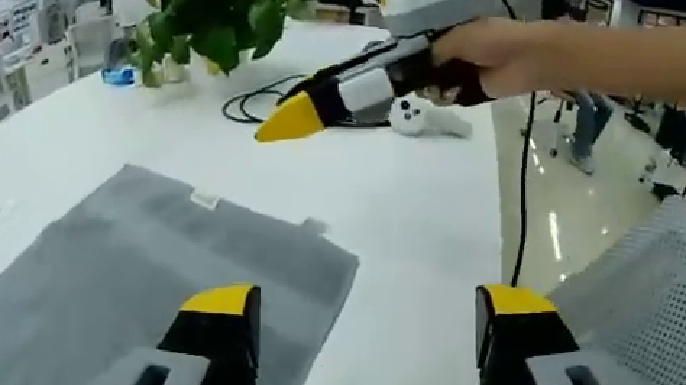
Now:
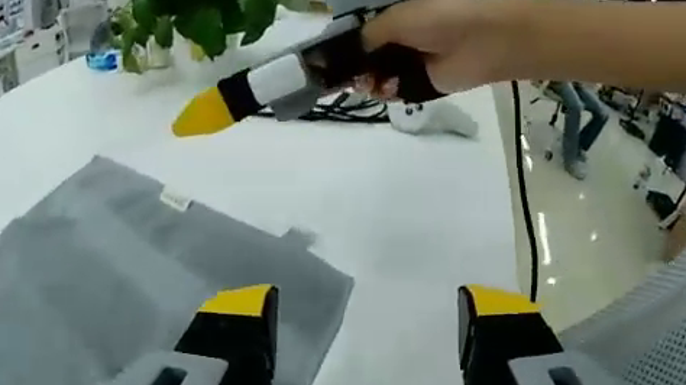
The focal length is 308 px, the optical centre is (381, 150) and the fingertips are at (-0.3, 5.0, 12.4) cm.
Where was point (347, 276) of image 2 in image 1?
[353, 255]
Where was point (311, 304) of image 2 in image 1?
[323, 279]
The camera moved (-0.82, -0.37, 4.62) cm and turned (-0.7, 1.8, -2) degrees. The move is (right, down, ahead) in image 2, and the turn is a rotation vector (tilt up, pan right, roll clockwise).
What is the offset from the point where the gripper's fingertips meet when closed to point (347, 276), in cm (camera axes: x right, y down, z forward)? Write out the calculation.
In image 1: (353, 255)
Lens distortion: too large to triangulate
Estimated depth ≈ 21.4 cm
Right of the camera ≈ -2.5 cm
Down from the camera ≈ 9.3 cm
Offset = (right, down, depth) − fingertips = (-2.5, 9.3, 21.4) − (-0.3, 5.0, 12.4) = (-2.2, 4.3, 9.0) cm
Is that point where the fingertips would close? no
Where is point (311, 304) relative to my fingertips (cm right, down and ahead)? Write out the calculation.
In image 1: (323, 279)
Lens distortion: too large to triangulate
Estimated depth ≈ 18.6 cm
Right of the camera ≈ -4.7 cm
Down from the camera ≈ 10.5 cm
Offset = (right, down, depth) − fingertips = (-4.7, 10.5, 18.6) − (-0.3, 5.0, 12.4) = (-4.4, 5.5, 6.2) cm
Is that point where the fingertips would close? no
